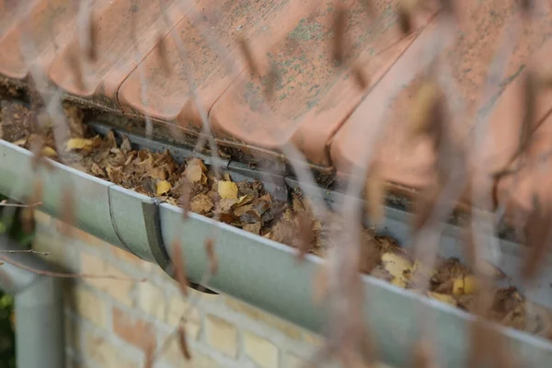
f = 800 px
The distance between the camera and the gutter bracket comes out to 0.92m.
